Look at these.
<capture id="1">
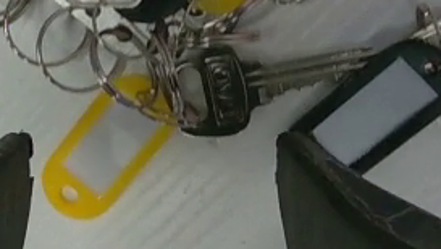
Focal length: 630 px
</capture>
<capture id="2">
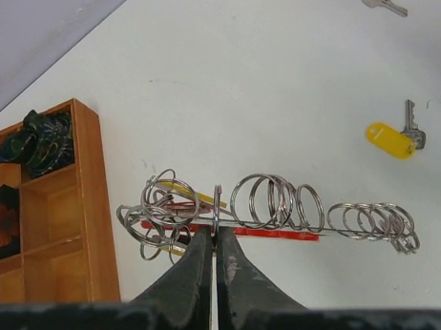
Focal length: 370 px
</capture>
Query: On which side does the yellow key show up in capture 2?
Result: right
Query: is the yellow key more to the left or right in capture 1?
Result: left
